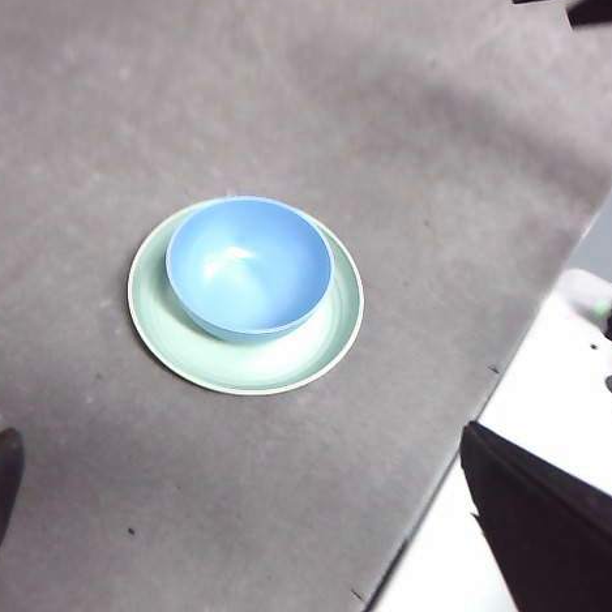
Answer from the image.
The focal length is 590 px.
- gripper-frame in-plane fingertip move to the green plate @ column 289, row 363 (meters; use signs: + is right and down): 0.035, 0.149
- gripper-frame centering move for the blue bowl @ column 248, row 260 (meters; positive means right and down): 0.002, 0.084
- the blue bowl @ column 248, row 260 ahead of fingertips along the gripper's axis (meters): 0.411
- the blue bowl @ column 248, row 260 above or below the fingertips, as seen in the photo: above
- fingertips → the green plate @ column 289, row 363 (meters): 0.367
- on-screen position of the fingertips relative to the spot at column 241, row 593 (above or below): above
